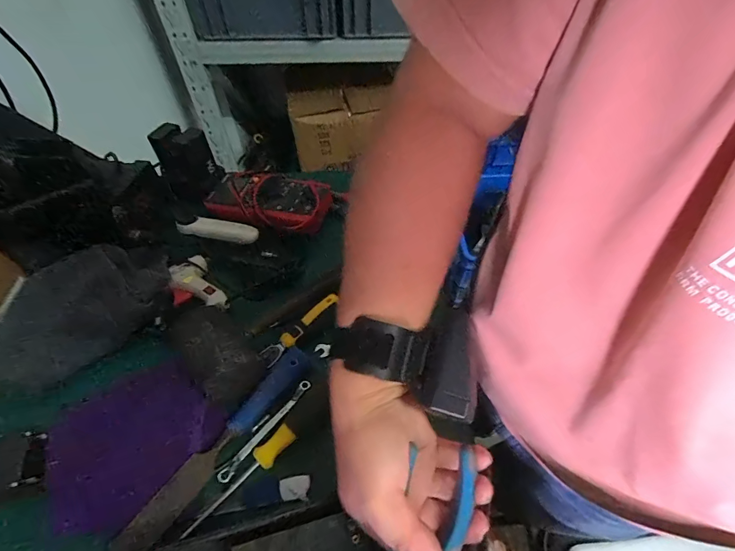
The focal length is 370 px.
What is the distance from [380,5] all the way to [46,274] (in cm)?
117.5

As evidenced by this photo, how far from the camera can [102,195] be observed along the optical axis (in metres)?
0.495

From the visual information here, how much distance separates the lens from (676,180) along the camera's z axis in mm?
153

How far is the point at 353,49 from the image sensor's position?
3.995ft

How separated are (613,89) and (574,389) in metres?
0.181

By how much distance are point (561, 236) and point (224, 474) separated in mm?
356

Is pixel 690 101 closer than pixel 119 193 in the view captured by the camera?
Yes

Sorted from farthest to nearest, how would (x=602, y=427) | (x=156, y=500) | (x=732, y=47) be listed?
(x=156, y=500), (x=602, y=427), (x=732, y=47)

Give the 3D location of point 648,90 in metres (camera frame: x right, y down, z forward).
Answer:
(0.109, -0.072, 0.146)

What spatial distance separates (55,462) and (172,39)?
1289 millimetres

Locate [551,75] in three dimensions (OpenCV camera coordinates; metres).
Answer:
(0.087, -0.094, 0.178)

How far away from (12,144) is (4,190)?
289 mm

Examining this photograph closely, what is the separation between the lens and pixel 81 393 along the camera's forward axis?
40.1 centimetres

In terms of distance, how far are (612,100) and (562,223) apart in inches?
2.46

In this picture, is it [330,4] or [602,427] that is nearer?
[602,427]

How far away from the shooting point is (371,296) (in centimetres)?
24.8

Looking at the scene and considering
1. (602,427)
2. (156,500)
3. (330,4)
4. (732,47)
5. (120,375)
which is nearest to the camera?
(732,47)

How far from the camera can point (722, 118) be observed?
133 mm

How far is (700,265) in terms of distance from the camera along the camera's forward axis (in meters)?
0.144

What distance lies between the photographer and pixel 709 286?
14.4cm

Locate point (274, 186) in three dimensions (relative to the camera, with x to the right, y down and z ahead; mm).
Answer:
(-143, -135, 566)

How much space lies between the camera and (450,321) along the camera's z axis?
0.246m

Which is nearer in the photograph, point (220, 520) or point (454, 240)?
point (454, 240)
